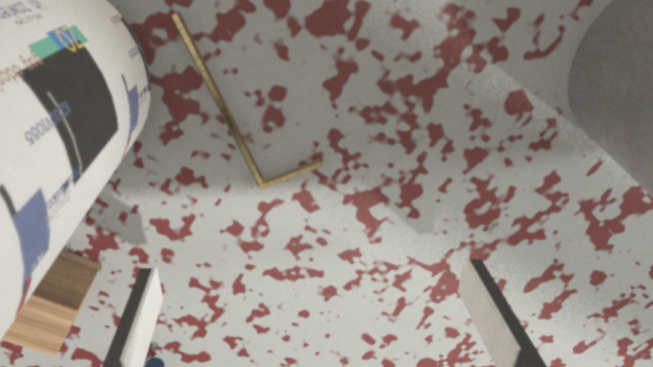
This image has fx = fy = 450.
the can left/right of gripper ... left
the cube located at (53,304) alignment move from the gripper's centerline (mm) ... 87 left / 6 down
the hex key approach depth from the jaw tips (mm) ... 21
